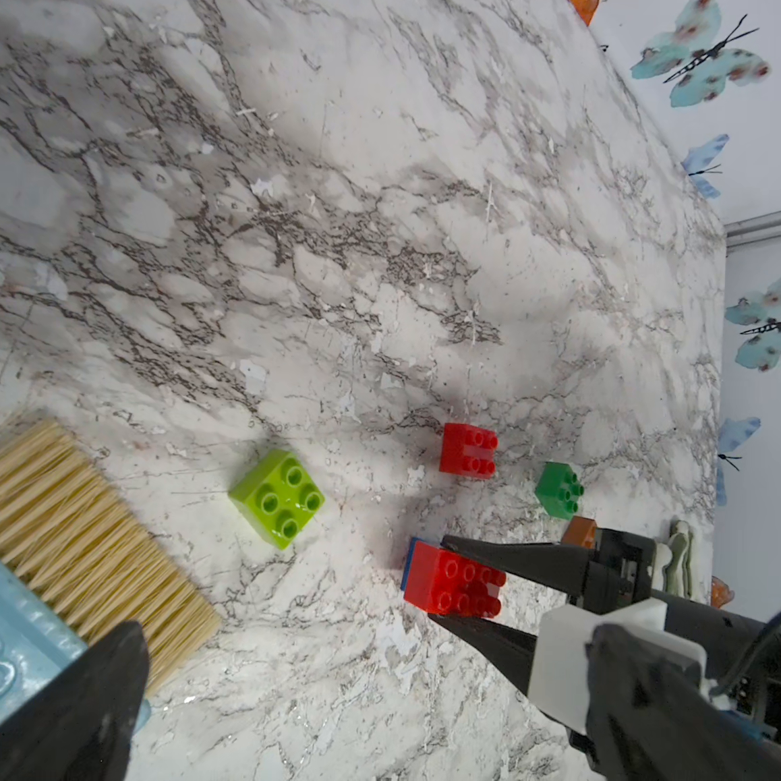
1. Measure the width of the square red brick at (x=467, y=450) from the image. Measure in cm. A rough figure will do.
About 4 centimetres
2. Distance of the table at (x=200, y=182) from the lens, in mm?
About 213 millimetres
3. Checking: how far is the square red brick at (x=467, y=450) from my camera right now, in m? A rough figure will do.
About 0.30 metres
